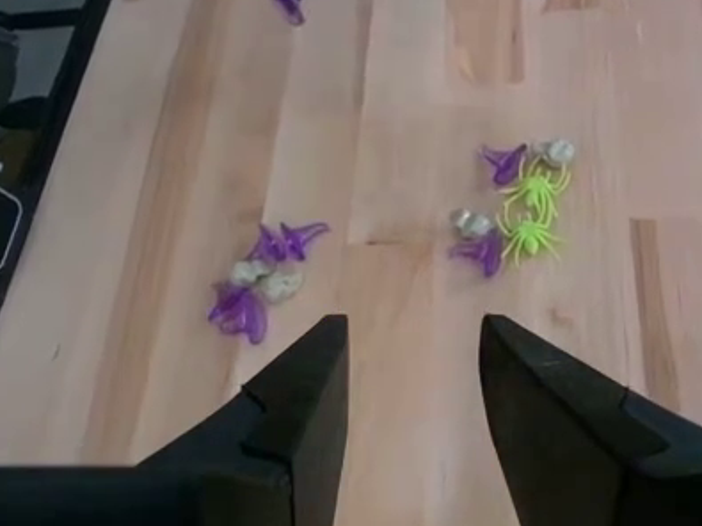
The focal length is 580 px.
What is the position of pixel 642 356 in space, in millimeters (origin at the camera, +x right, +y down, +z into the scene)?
(119, 38, 231)

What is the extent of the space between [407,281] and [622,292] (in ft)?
0.307

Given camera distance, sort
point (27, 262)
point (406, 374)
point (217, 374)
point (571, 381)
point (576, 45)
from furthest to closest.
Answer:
point (27, 262), point (576, 45), point (217, 374), point (406, 374), point (571, 381)

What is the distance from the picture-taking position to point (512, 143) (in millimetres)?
283

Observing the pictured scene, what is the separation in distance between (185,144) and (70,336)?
12.0 centimetres

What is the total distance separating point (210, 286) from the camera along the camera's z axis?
290mm

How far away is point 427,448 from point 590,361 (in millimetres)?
76

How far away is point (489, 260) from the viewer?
0.259 metres

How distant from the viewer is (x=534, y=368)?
0.268 feet

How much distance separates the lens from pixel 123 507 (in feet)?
0.112

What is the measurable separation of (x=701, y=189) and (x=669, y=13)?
0.107m

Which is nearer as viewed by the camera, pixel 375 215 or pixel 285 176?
pixel 375 215

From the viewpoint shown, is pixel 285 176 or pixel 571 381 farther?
pixel 285 176

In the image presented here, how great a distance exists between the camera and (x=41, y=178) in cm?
34.2

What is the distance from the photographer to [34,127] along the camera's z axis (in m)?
0.364

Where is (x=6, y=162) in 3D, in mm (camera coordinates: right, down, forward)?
(-196, -57, 332)

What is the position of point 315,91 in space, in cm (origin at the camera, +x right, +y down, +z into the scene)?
(-2.0, -9.7, 32.4)

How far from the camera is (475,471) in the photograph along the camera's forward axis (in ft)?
0.751

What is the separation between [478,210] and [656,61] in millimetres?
122

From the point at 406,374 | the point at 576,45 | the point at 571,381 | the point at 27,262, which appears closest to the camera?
the point at 571,381

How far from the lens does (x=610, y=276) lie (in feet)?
0.808

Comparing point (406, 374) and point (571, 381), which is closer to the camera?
point (571, 381)

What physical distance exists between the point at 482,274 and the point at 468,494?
0.093 meters
